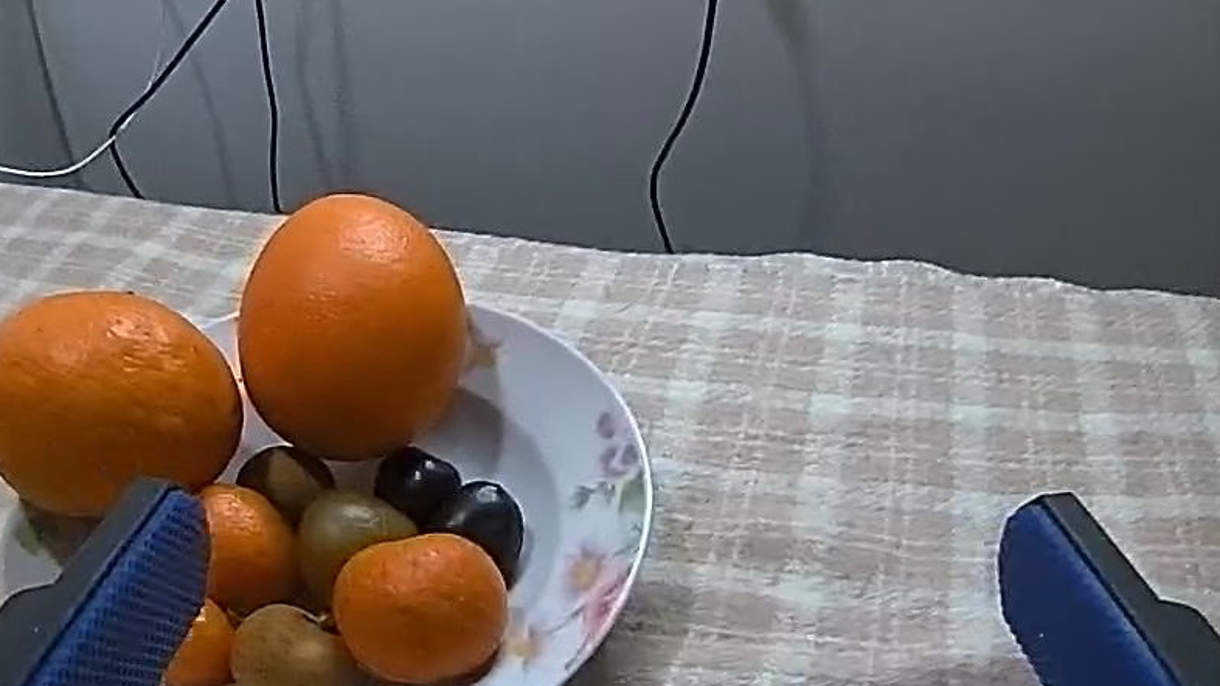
the orange seen at x=353, y=317 breadth ... 6 centimeters.
the plate observed depth ... 28 centimeters.
